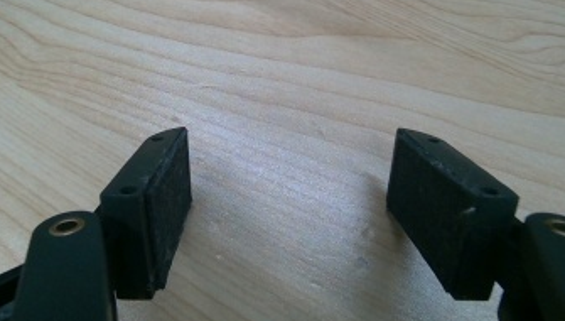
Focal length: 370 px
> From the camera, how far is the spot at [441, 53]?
5.6 inches
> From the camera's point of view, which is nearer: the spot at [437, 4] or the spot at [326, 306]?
the spot at [326, 306]
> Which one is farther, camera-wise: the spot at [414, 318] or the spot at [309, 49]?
the spot at [309, 49]
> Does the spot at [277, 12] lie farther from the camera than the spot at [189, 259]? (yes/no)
yes
